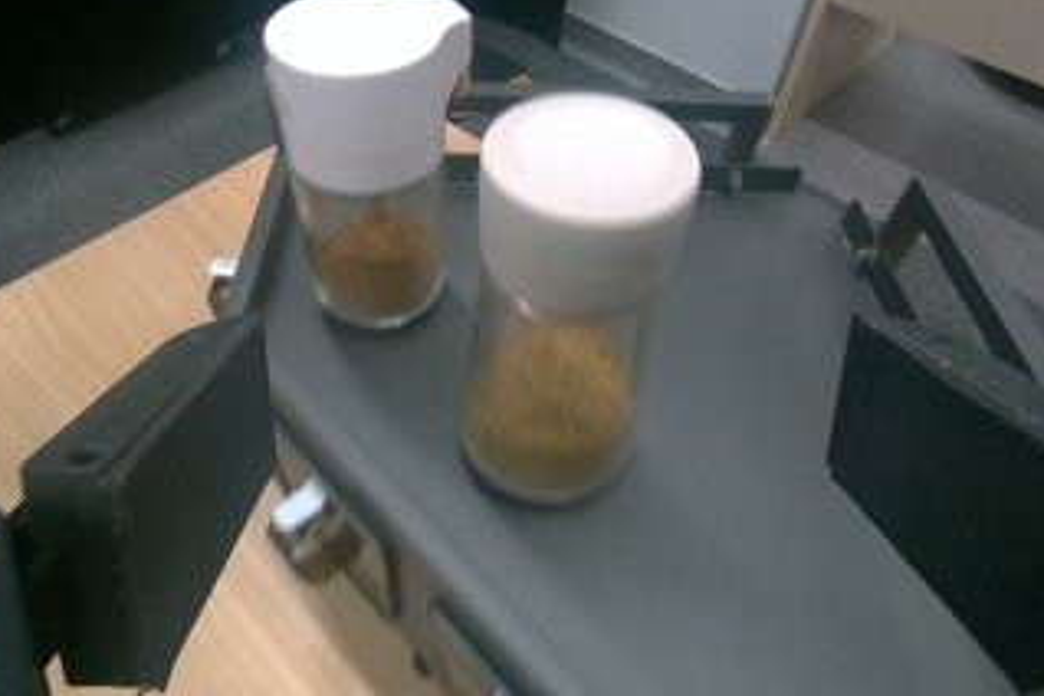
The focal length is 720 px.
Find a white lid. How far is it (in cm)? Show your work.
Position in the image: (369, 47)
Edge pixels: (270, 90), (451, 90)
Size in pixels = 451 − 270 = 181 px
True size ≈ 7.0 cm
Depth = focal length × true size ÷ size in pixels = 720 × 7.0 ÷ 181 = 27.8 cm
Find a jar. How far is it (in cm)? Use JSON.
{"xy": [592, 162], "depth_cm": 22.3}
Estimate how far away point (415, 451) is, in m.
0.310
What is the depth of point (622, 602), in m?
0.271
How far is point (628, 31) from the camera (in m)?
1.797
